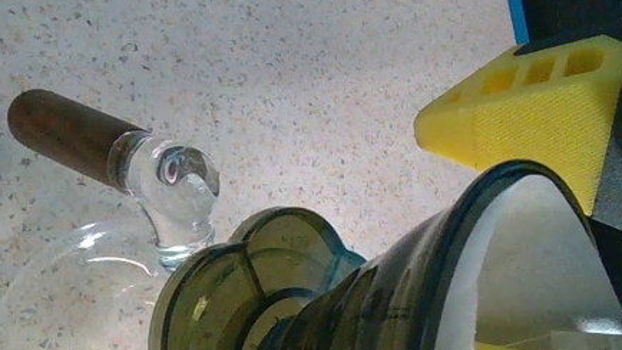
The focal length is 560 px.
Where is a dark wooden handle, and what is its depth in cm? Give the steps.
Position in the image: (75, 135)
Edges: (59, 162), (82, 105)
Apparent size = sqrt((82 - 59)^2 + (162 - 105)^2) = 61 px
Real size ≈ 2.0 cm
Distance from the camera = focal length * real size / apparent size = 560 * 2.0 / 61 = 18.4 cm
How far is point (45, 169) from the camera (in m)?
0.234
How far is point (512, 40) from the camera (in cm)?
59.8
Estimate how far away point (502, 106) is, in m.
0.160
